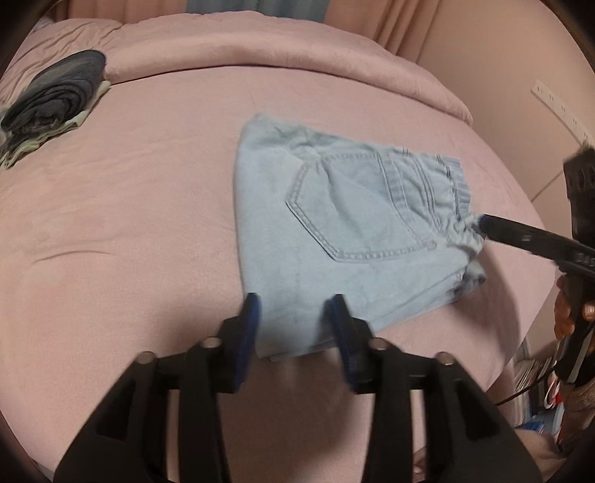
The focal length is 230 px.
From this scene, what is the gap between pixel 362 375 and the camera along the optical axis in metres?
0.066

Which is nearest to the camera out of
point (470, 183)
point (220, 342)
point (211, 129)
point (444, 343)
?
point (220, 342)

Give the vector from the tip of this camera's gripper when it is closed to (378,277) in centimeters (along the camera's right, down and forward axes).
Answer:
(5.2, -1.1, 1.3)

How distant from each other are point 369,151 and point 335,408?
21.6 centimetres

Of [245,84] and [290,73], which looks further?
[290,73]

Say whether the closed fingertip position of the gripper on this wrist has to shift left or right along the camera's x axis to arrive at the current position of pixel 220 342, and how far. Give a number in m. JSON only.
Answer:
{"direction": "left", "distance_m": 0.029}

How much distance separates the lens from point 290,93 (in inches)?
13.43

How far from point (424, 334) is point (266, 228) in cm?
14.9

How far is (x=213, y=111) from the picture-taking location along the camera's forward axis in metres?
0.259

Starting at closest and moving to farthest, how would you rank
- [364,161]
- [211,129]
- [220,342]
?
[220,342]
[364,161]
[211,129]

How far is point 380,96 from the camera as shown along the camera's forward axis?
0.453 metres

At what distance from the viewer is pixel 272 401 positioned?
10.9 centimetres

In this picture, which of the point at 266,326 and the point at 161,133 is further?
the point at 161,133

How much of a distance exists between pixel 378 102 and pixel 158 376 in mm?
556

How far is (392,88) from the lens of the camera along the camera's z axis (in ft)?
1.656

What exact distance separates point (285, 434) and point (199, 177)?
21.0 centimetres

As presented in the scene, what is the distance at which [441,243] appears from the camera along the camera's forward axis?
0.169m

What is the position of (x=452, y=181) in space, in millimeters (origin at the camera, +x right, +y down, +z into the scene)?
(159, -63, 192)

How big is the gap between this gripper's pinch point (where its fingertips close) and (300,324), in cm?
1.4

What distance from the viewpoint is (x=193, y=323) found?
0.123 metres

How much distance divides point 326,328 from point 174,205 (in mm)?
148

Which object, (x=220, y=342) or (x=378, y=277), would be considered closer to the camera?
(x=220, y=342)

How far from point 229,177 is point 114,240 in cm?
11.6

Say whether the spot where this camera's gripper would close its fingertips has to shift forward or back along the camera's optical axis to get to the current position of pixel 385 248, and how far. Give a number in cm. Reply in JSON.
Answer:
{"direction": "forward", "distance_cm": 2.9}

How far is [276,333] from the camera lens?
120mm

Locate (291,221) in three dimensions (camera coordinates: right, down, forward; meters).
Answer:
(-0.005, -0.014, 0.157)

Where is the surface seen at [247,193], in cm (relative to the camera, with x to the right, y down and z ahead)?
(-3.9, -3.7, 16.7)
